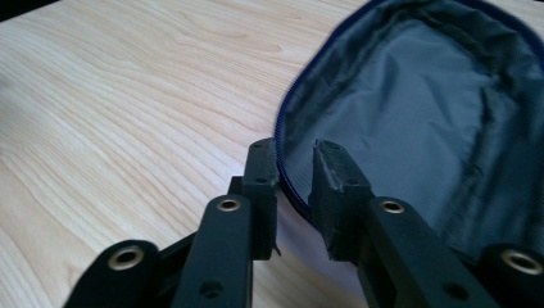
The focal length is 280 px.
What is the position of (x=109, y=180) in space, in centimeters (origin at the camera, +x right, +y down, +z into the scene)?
(-10.0, 1.6, 17.2)

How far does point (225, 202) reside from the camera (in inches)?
2.85

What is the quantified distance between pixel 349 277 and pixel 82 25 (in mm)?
359

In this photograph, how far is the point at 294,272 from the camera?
13.4cm

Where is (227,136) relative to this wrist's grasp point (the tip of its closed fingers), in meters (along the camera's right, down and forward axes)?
(-0.039, -0.018, 0.079)

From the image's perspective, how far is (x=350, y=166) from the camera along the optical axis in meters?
0.084

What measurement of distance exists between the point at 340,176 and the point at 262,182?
0.072 ft

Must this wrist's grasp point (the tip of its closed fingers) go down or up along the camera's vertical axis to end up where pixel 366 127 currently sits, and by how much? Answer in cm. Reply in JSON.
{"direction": "up", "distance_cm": 2.4}

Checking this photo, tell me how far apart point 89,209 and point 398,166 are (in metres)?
0.186

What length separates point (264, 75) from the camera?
0.771 feet

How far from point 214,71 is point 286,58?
6.5 cm

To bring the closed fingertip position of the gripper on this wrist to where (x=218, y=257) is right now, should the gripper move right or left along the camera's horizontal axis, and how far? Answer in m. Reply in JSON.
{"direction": "left", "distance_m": 0.019}

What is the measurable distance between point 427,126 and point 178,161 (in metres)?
0.169

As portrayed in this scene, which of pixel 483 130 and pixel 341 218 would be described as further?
pixel 483 130

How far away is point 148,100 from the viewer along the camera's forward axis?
0.218 m

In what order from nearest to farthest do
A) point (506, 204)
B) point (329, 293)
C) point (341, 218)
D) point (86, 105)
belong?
point (341, 218) → point (329, 293) → point (506, 204) → point (86, 105)

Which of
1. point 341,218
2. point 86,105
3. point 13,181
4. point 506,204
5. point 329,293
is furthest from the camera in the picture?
point 86,105

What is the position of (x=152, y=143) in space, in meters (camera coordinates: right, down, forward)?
(-0.081, -0.007, 0.190)

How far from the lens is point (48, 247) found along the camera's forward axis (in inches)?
5.75

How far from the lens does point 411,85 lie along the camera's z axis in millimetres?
216

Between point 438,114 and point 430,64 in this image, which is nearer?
point 438,114

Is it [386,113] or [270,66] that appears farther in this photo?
[270,66]

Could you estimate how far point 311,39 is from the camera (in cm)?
27.0

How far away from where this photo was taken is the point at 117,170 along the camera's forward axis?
177 millimetres

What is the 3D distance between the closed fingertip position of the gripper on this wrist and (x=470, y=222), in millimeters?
102

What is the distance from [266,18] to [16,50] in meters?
0.251

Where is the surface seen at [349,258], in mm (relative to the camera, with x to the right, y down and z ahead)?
(22, 30, 79)
